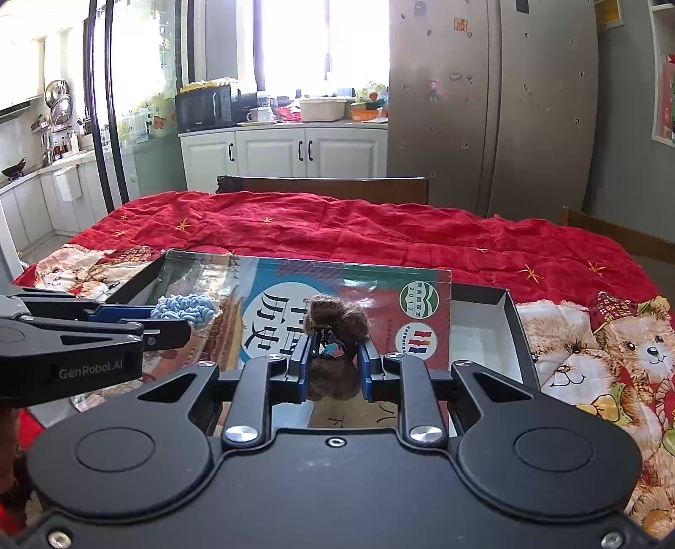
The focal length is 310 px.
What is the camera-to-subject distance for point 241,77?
5.973 feet

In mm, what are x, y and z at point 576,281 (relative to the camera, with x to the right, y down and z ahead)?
(273, 18, 280)

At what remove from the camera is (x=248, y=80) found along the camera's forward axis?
1848 millimetres

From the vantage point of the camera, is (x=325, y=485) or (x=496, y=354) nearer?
(x=325, y=485)

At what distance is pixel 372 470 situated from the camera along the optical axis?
4.6 cm

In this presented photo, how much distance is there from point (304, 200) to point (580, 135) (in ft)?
3.995

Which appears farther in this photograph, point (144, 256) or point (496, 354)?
point (144, 256)

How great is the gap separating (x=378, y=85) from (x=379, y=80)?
12.5 cm

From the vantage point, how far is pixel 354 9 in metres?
1.514

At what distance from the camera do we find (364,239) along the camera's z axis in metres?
0.366

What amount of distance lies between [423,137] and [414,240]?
0.914 metres

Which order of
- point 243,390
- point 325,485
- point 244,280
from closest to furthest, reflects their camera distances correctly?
point 325,485, point 243,390, point 244,280

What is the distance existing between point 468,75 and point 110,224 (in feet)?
3.987

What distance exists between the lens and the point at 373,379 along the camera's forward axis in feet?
0.303

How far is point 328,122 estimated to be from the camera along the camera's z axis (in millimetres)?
1620

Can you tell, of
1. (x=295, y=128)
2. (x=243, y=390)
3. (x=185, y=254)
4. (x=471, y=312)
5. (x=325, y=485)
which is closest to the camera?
(x=325, y=485)

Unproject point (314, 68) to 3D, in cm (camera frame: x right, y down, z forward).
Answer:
(-14.1, -131.0, 179.2)

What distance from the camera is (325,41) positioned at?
66.00 inches

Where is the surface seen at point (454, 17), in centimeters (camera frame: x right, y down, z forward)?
(44.8, -93.2, 84.0)

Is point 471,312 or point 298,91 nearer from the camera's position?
point 471,312

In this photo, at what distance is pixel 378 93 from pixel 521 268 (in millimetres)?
1577

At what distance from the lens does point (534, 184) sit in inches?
42.17

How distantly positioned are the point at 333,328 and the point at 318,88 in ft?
6.639
